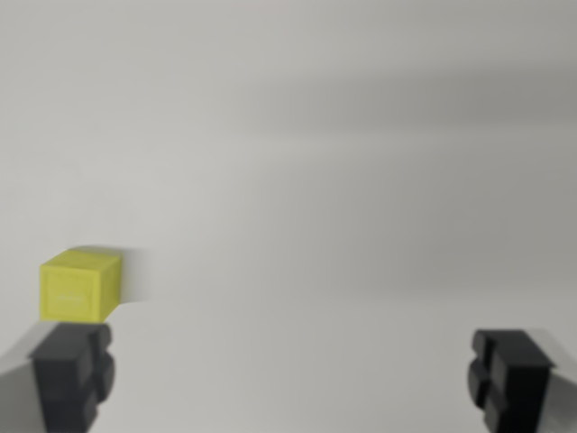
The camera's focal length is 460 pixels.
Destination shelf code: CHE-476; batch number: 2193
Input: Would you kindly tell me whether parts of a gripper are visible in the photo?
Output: Yes, two dark gripper tips are visible near the bottom corners.
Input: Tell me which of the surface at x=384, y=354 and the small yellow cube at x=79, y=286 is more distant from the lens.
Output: The surface at x=384, y=354.
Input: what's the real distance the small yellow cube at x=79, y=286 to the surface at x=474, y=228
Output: 15.2 inches.
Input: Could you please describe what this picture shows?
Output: A small yellow cube sits on a plain, pale grey surface with soft shadows, and the two dark tips of a gripper are visible at the lower left and lower right.
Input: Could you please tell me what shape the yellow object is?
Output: The yellow object is shaped like a cube.
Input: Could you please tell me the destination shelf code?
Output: The destination shelf code is CHE-476.
